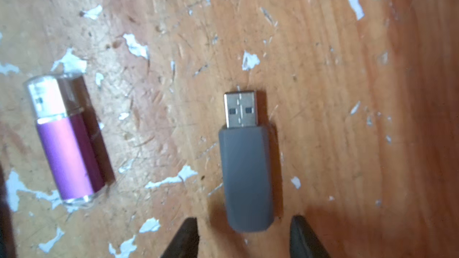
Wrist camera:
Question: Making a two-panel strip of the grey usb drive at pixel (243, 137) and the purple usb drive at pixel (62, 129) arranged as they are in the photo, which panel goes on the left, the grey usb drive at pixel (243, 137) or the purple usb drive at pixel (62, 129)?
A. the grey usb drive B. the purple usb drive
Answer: B.

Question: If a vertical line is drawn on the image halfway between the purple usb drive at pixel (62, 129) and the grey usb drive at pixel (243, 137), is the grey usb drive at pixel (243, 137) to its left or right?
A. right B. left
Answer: A.

